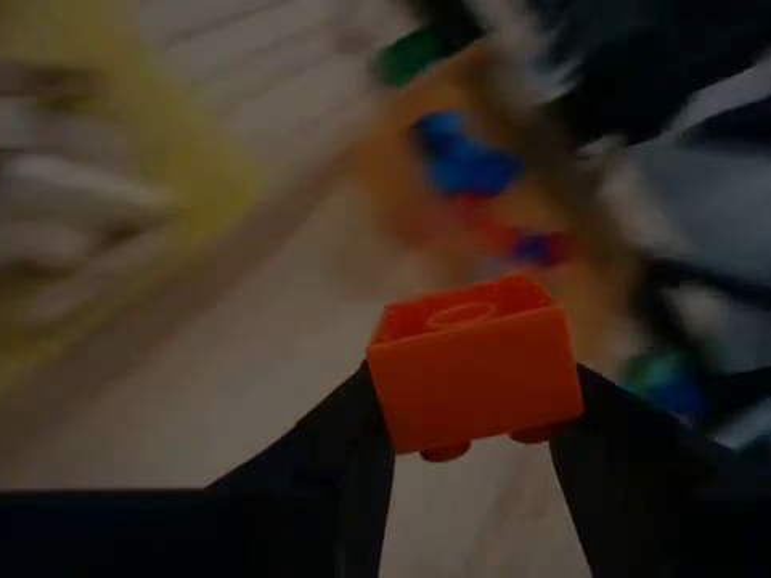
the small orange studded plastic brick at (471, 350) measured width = 3 centimetres.
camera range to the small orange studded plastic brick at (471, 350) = 8 centimetres.
